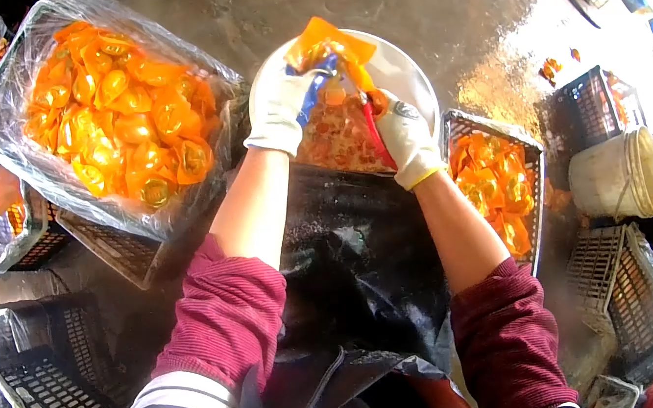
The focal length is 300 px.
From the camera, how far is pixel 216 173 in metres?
0.48

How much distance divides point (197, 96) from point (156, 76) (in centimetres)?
9.2

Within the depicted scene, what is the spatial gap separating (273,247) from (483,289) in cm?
21.5

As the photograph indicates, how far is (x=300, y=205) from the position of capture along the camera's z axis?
352 mm

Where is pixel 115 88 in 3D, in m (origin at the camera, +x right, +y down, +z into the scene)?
(-0.368, -0.217, 0.413)

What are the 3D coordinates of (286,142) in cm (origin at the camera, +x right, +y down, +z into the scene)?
(-4.4, -6.9, 33.0)

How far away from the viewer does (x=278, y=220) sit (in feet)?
1.04

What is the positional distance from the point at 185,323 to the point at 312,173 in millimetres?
221

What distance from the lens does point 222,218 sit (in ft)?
0.94

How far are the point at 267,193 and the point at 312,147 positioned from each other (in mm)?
392

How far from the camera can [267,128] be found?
0.32m

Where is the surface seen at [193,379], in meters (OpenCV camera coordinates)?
(-0.090, 0.119, 0.166)

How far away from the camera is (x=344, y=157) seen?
676 millimetres

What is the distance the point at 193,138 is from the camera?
0.47 meters

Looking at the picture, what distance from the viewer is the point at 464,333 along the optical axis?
9.85 inches

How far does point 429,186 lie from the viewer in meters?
0.33
